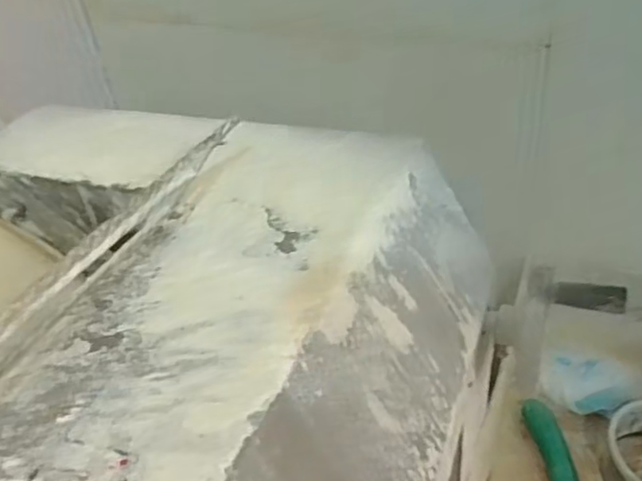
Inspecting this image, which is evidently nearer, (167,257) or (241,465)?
(241,465)

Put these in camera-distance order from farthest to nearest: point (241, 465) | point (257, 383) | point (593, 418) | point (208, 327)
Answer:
point (593, 418) → point (208, 327) → point (257, 383) → point (241, 465)

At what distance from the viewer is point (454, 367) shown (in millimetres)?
382

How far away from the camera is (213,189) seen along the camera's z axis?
0.409 meters

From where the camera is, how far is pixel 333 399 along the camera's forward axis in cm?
29.1

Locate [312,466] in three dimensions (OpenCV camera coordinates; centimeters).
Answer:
(-0.4, 9.9, 26.8)

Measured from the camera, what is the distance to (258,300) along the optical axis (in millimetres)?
316

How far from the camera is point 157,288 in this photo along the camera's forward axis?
0.334 metres

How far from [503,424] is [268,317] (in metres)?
0.472

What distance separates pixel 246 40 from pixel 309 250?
0.541 m

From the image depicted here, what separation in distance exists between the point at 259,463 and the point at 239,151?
25.0 cm

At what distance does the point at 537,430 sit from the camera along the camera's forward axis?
2.104ft

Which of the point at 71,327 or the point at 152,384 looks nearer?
the point at 152,384

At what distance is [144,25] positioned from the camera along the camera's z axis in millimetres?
836

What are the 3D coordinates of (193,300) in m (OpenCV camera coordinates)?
(-0.065, 0.031, 0.323)

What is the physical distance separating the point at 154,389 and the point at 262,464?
6.1cm

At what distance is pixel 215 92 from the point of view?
33.37 inches

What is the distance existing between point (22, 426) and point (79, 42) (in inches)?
26.24

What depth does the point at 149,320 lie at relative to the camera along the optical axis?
31.4 centimetres

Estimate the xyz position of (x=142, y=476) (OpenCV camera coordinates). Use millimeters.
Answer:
(-68, 90, 239)

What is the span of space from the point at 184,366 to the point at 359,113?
1.875 ft

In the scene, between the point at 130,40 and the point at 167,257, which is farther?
the point at 130,40

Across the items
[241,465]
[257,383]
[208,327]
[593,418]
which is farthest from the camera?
[593,418]
